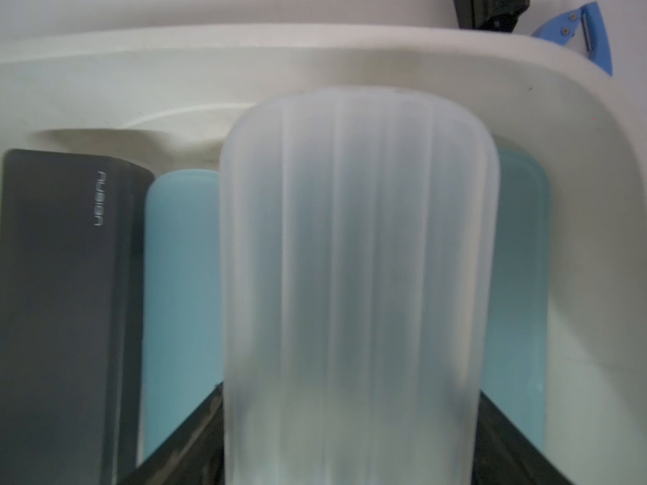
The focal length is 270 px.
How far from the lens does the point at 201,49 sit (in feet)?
0.368

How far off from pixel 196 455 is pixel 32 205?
0.547 feet

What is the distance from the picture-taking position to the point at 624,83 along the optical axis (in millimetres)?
160

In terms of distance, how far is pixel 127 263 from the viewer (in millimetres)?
156

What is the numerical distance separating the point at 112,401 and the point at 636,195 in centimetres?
25.9

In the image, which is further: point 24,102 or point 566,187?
point 24,102

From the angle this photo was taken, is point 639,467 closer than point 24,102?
Yes

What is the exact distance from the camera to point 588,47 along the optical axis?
14.8 cm

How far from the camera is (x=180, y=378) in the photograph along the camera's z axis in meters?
0.159

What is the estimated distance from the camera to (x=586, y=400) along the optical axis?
116 millimetres

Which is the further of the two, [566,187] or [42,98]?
[42,98]

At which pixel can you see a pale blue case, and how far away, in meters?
[180,294], 0.157 meters

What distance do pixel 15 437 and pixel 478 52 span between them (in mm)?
291

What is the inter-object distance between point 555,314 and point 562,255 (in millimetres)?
28

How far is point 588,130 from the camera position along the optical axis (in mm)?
102

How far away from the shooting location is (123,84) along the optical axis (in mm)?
136

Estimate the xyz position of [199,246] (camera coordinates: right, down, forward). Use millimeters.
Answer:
(-68, 2, 153)

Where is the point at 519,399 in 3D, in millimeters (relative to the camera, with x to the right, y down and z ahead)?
(96, 72, 128)
